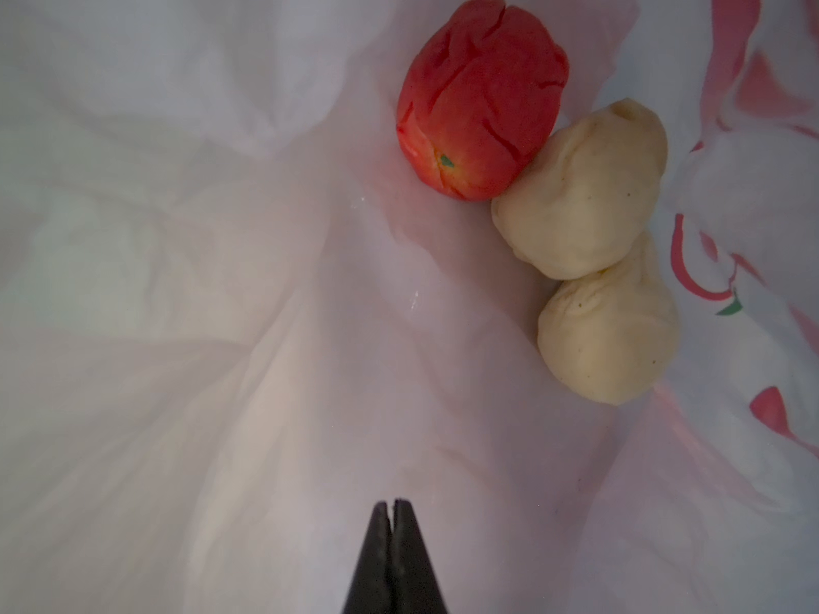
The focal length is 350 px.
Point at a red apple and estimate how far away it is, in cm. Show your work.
Pixel: (481, 99)
Edges: (417, 55), (543, 145)
Size in pixels = √((543 - 417)² + (145 - 55)²) = 155 px
Actual size ≈ 6.9 cm
Distance from the camera = focal length × actual size / size in pixels = 350 × 6.9 / 155 = 15.6 cm
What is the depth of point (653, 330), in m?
0.18
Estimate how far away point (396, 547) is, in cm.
7.5
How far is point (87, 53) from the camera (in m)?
0.14
